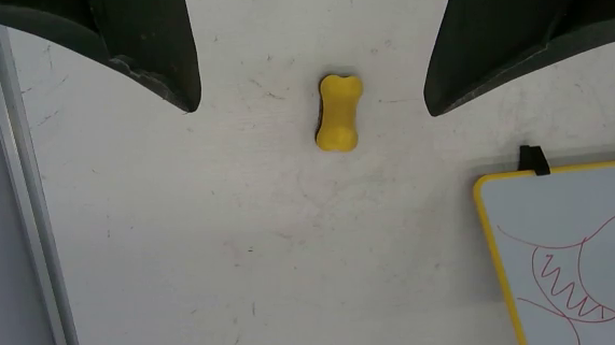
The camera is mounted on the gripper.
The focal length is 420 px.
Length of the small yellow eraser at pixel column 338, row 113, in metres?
0.070 m
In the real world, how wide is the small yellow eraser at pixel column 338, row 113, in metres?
0.034 m
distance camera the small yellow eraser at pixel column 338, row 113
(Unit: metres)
0.396 m
